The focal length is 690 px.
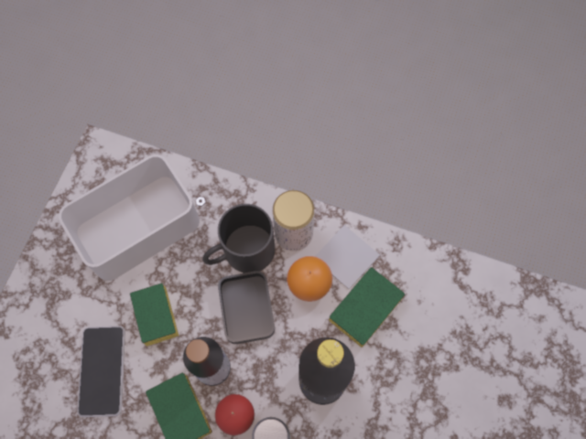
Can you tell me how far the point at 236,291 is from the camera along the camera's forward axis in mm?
1145

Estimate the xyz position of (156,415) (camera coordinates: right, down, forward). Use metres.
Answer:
(-0.208, 0.298, 1.045)

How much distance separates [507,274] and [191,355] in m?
0.551

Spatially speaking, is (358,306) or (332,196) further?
(332,196)

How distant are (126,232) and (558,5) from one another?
1.775 m

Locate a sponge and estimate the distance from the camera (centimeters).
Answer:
(179, 409), 104.8 centimeters

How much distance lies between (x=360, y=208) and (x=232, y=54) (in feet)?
2.191

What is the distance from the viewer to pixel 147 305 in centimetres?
110.5

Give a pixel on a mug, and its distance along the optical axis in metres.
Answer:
[244, 238], 1.175 metres

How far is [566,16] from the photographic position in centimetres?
228.0

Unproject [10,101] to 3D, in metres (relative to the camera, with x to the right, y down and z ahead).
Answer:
(-0.899, -0.374, 2.192)

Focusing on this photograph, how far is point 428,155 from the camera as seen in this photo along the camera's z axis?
2.117 m

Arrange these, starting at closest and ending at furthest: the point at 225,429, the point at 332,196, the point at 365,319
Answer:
the point at 225,429 < the point at 365,319 < the point at 332,196

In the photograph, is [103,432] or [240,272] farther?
[240,272]

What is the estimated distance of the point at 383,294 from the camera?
1114 mm

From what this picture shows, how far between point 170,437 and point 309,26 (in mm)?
1589

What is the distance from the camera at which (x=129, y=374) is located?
110.5cm

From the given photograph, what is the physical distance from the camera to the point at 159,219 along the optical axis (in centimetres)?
118.8

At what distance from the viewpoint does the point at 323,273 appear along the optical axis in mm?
1092
